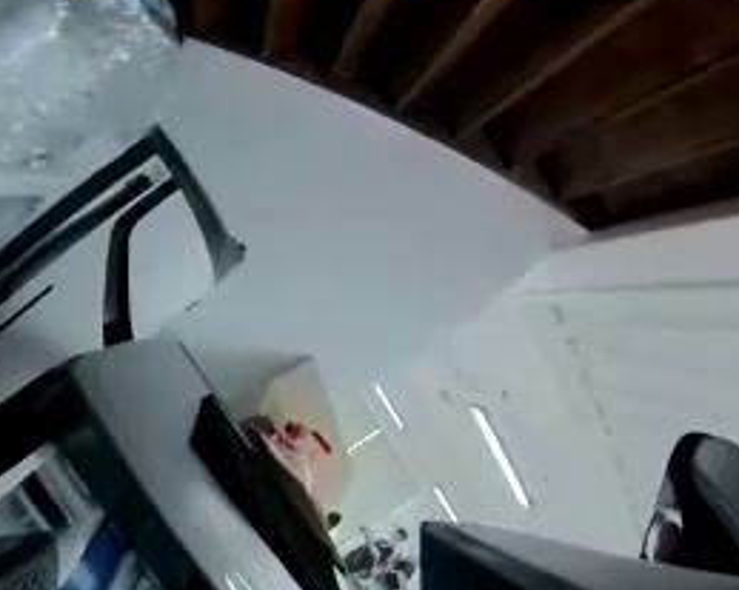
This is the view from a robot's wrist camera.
Q1. What is the distance between the camera and the spot at (x=623, y=343)?
A1. 2.43m

Q2. Which is closer: the spot at (x=523, y=55), the spot at (x=383, y=446)?
A2. The spot at (x=523, y=55)

Q3. Distance between the spot at (x=600, y=540) and the spot at (x=623, y=343) please
A3. 2.32m

